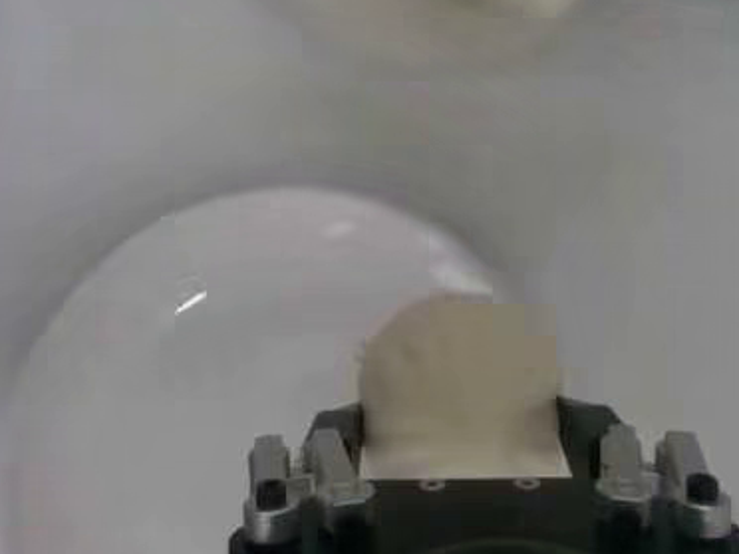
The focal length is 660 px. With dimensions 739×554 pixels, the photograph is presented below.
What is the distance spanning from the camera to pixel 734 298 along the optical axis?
0.50m

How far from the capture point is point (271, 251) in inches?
15.71

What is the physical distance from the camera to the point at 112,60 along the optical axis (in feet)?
1.29

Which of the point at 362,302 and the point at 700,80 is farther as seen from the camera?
the point at 700,80

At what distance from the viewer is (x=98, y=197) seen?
387mm

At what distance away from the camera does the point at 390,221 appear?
408mm

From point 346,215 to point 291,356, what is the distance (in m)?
0.09

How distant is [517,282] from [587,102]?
15.0cm

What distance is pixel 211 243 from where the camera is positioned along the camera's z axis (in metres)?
0.39

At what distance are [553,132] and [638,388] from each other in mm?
201

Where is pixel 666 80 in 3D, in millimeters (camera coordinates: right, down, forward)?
(236, -157, 497)

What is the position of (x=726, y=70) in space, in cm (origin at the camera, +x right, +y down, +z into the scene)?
(29.7, -17.2, 51.4)

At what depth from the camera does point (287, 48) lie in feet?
1.38

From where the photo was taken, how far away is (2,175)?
14.82 inches

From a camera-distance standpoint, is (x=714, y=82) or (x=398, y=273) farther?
(x=714, y=82)

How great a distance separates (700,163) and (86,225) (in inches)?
17.48

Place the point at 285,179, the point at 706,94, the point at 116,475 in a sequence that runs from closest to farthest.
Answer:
1. the point at 116,475
2. the point at 285,179
3. the point at 706,94

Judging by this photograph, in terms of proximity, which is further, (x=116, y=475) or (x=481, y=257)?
(x=481, y=257)

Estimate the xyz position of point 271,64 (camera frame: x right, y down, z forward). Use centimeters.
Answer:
(-6.1, -13.4, 41.8)

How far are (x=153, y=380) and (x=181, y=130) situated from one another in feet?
0.48

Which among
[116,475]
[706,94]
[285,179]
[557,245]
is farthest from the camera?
[706,94]

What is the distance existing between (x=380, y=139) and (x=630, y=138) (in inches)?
7.90

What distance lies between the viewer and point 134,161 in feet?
1.29
